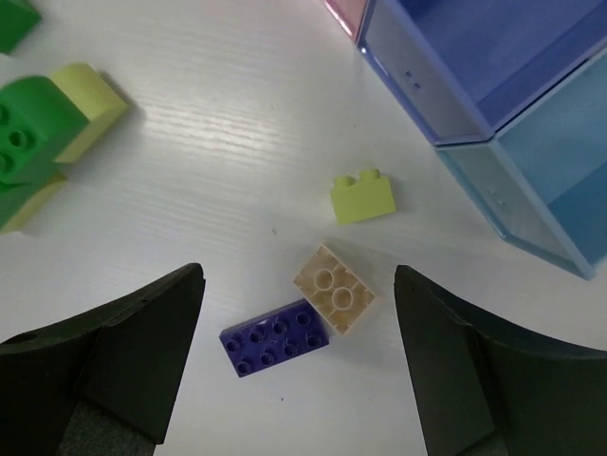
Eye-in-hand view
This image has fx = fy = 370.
Suppose the picture is rotated 270 degrees clockwise. Is the light blue tray at pixel (538, 163) then in the top or bottom half? Top.
Suppose the picture is rotated 270 degrees clockwise. Is the light blue tray at pixel (538, 163) then in the top or bottom half? Top.
